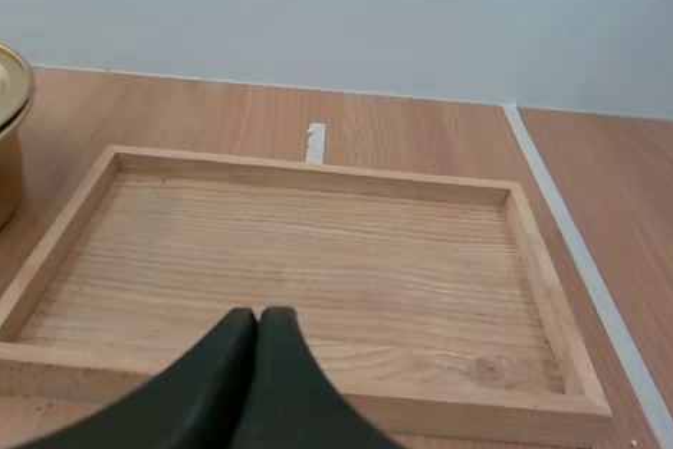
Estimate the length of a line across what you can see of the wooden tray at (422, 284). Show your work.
Real size ≈ 26.2 cm
Edge pixels: (23, 267), (573, 318)
Apparent size = √((573 - 23)² + (318 - 267)²) = 552 px
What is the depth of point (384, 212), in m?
0.342
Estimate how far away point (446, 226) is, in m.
0.335
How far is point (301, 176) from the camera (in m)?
0.349
